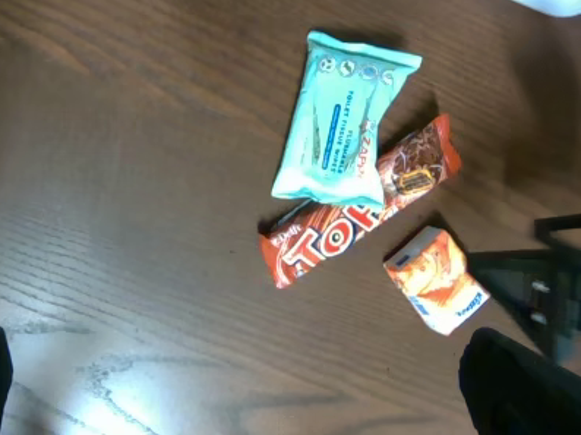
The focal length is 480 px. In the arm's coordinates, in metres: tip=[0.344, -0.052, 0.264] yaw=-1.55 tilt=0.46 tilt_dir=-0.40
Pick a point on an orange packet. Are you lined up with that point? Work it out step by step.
Orange packet: at (426, 267)
Going straight down, the gripper lands at: (160, 215)
Error right in the image: about 0.206 m
Error up in the image: about -0.039 m
Image right, in the arm's axes = (cos(yaw), sin(yaw)) = (cos(-1.55), sin(-1.55)) = (0.021, -1.000)
Image up, in the arm's axes = (-sin(yaw), cos(yaw)) = (1.000, 0.021)
Move = error right * image right + error up * image up = 0.206 * (0.021, -1.000) + (-0.039) * (1.000, 0.021) = (-0.035, -0.207) m
Goal = tip + move = (0.344, -0.052) + (-0.035, -0.207) = (0.309, -0.259) m
Distance to move = sqrt((-0.035)^2 + (-0.207)^2) = 0.210 m
Lined up (within 0.02 m)? 0.210 >= 0.02, so no
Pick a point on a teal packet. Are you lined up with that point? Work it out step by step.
Teal packet: at (357, 73)
Going straight down, the gripper lands at: (160, 215)
Error right in the image: about 0.139 m
Error up in the image: about 0.106 m
Image right, in the arm's axes = (cos(yaw), sin(yaw)) = (cos(-1.55), sin(-1.55)) = (0.021, -1.000)
Image up, in the arm's axes = (-sin(yaw), cos(yaw)) = (1.000, 0.021)
Move = error right * image right + error up * image up = 0.139 * (0.021, -1.000) + 0.106 * (1.000, 0.021) = (0.109, -0.137) m
Goal = tip + move = (0.344, -0.052) + (0.109, -0.137) = (0.453, -0.189) m
Distance to move = sqrt(0.109^2 + (-0.137)^2) = 0.175 m
Lined up (within 0.02 m)? 0.175 >= 0.02, so no
